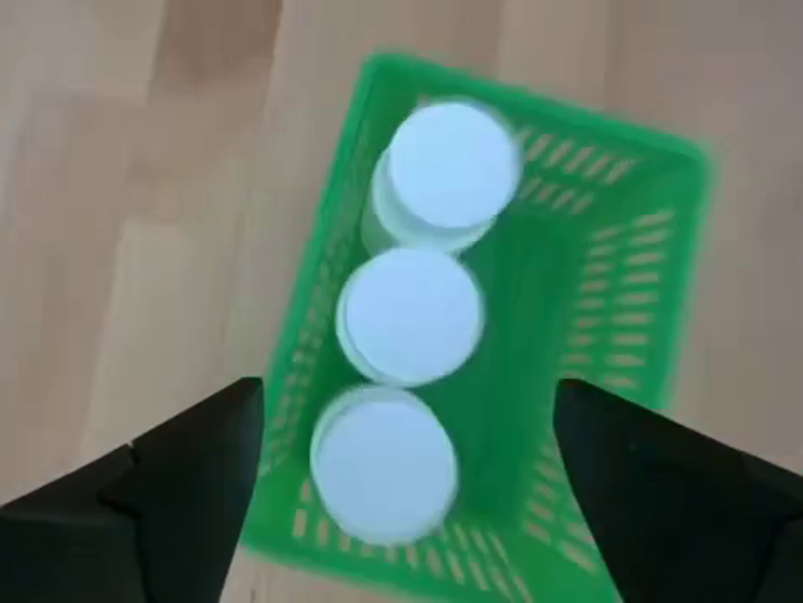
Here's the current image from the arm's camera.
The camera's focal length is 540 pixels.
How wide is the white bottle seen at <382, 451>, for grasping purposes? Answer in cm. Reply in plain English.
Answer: The white bottle seen at <382, 451> has a width of 3.6 centimetres.
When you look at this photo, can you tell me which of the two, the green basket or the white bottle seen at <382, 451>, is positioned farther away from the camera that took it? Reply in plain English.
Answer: Between the green basket and the white bottle seen at <382, 451>, the object deeper in the scene is the green basket.
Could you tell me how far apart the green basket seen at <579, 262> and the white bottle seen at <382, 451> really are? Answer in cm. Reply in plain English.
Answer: The distance from the green basket seen at <579, 262> to the white bottle seen at <382, 451> is 12.8 centimetres.
